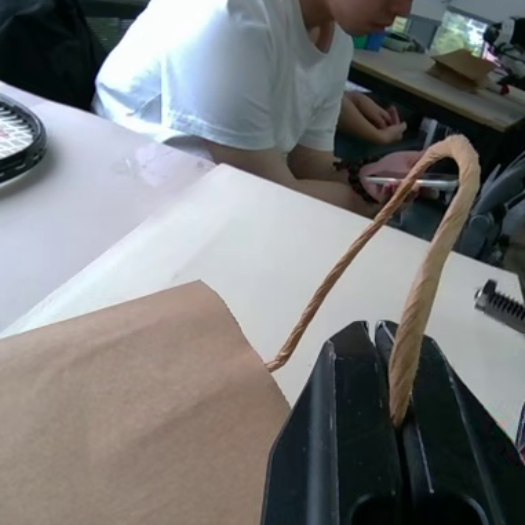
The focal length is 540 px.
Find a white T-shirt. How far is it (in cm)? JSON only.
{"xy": [221, 64], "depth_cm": 71.7}
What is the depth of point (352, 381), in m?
0.07
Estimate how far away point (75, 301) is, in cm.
37.2
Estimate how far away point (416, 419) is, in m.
0.07
